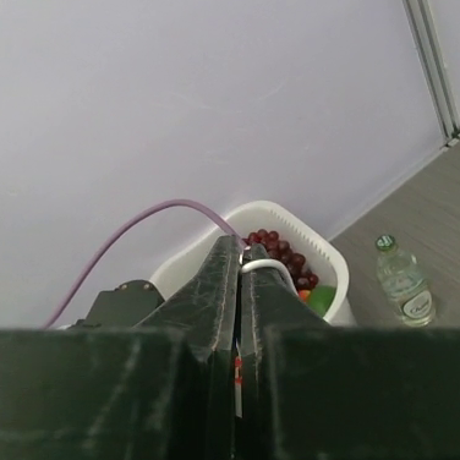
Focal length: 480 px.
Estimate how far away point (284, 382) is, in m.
0.037
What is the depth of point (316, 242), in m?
0.727
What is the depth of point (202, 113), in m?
0.804
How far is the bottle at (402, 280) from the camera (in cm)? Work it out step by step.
Actual size ≈ 5.7 cm
Opposite edges: (384, 290), (421, 271)
Size in pixels = √((421 − 384)² + (290 − 271)²) = 42 px
Depth = focal length × actual size / size in pixels = 480 × 5.7 / 42 = 65.1 cm
